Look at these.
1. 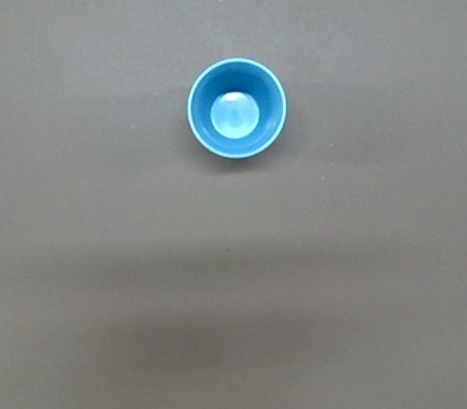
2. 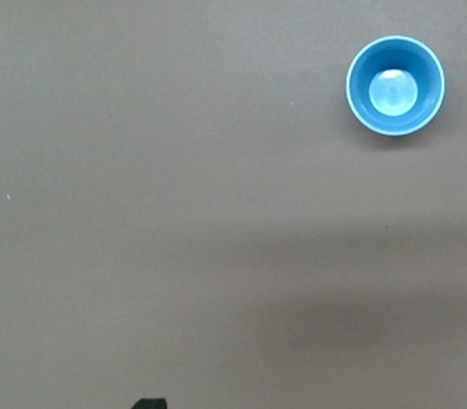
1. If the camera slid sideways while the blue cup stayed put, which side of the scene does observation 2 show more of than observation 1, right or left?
Left
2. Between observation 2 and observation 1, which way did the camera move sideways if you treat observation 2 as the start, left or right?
Right
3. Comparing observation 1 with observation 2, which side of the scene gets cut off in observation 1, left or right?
Left
